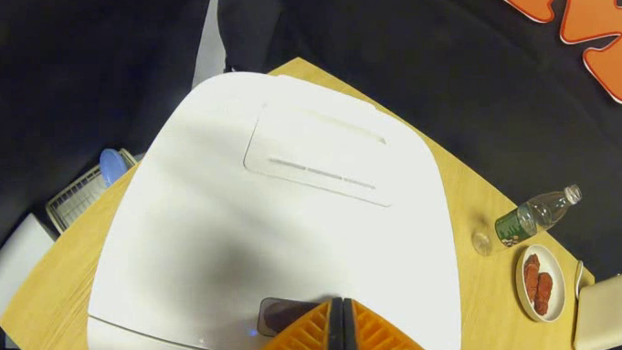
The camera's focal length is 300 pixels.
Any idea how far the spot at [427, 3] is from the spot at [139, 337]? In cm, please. 66.6 cm.
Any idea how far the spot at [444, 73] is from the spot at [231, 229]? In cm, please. 56.2 cm.
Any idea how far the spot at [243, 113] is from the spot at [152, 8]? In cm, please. 62.5 cm.
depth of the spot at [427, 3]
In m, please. 0.449 m.
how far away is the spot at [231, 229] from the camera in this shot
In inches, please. 6.5 in.
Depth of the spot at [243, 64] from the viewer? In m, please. 0.889 m.
